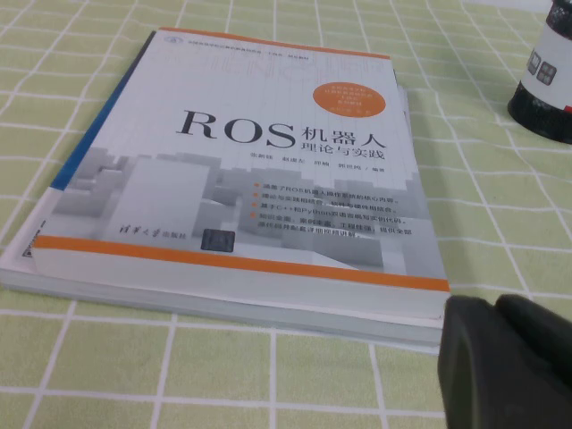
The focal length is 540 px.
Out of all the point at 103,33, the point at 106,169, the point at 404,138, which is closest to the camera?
the point at 106,169

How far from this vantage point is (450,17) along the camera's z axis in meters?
0.66

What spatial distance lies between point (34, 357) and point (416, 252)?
19.0 cm

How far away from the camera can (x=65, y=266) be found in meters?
0.26

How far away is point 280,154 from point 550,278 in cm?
17.6

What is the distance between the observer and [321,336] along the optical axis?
10.75 inches

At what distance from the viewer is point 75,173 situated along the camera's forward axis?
298 millimetres

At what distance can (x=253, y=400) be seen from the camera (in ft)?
0.80

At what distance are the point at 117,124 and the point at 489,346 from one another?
29.4cm

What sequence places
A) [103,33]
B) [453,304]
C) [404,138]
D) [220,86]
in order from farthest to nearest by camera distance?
[103,33]
[220,86]
[404,138]
[453,304]

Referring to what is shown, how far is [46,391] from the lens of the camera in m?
0.24

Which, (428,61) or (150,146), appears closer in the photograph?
(150,146)

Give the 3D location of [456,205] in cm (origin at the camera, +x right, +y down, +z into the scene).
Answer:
(11.9, -1.1, 36.7)

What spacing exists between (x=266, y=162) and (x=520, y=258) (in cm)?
16.5

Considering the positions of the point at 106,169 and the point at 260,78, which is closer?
the point at 106,169

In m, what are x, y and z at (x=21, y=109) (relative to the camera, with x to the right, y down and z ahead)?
(-0.189, -0.082, 0.399)

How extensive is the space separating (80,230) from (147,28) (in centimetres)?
33.4

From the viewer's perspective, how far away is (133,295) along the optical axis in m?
0.27

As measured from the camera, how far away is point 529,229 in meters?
0.35

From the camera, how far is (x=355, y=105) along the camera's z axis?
1.276 feet

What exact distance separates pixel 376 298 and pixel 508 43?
470 millimetres

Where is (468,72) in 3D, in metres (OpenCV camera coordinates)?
(0.186, -0.147, 0.538)

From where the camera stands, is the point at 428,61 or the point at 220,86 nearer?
the point at 220,86
